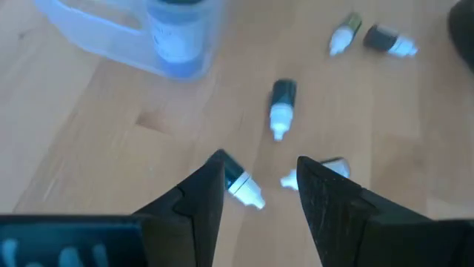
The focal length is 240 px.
If the camera pans steadily, which direction, right or left, keeps the dark white-capped bottle near (384, 40) in view the longest? -> Right
After mirroring the image left-to-right, is the white cap near (343, 35) on the right or left side? -> Left
Seen through the front of a slide of this image, which side holds the dark white-capped bottle near (384, 40), left or right? -> Right
Does the white cap near (343, 35) come after or before the image centre in a left-to-right scan? -> After
